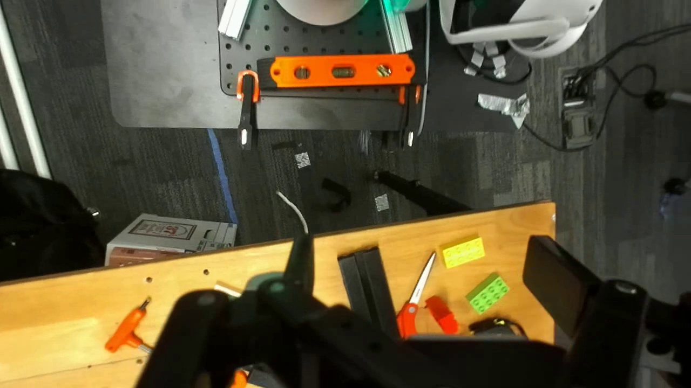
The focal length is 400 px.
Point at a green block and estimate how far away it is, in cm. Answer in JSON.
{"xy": [490, 290], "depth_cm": 63.5}
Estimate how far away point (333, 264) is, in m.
0.605
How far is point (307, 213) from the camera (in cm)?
150.1
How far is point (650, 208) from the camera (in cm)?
173.0
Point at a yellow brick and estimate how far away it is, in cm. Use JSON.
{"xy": [464, 251], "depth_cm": 61.2}
